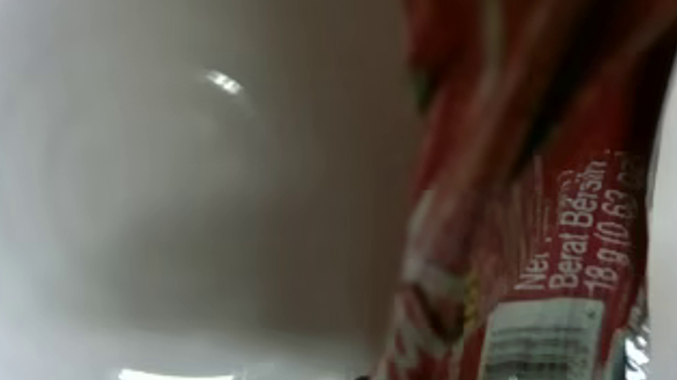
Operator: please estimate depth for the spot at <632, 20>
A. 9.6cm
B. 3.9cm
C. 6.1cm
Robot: A
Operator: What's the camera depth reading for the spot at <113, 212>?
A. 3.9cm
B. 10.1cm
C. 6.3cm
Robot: B
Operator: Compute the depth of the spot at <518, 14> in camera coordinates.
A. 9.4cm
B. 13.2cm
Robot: A
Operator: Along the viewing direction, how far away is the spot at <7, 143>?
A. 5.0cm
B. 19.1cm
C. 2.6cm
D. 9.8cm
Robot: D
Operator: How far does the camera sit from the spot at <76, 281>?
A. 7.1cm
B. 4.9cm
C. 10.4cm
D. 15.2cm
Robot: C
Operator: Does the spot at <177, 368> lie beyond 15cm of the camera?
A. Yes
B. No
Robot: B
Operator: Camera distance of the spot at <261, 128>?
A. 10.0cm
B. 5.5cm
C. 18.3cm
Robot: A
